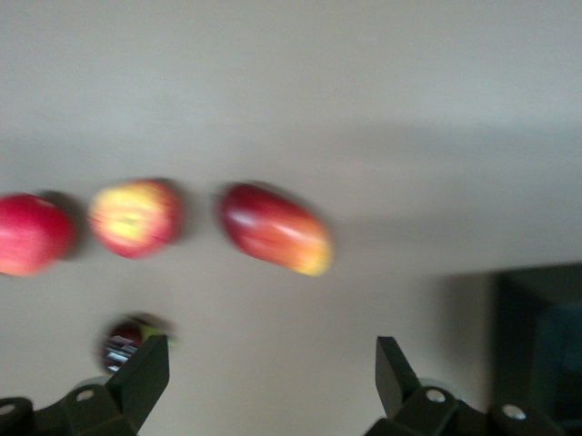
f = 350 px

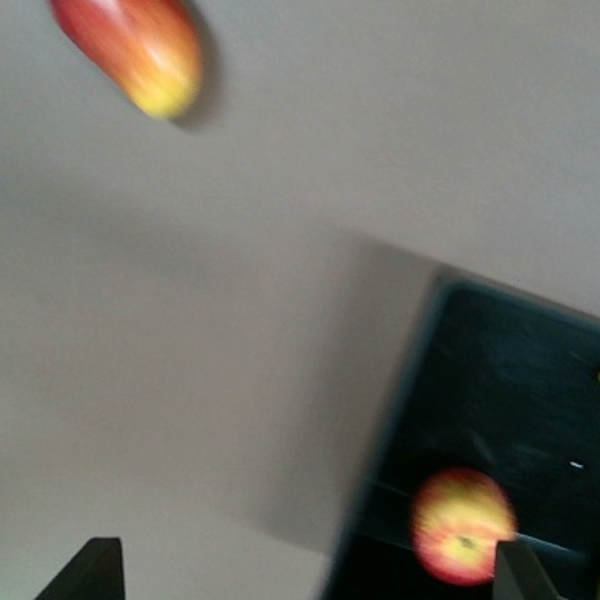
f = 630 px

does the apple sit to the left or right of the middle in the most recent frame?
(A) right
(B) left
A
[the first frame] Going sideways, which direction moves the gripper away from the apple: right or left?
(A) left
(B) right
B
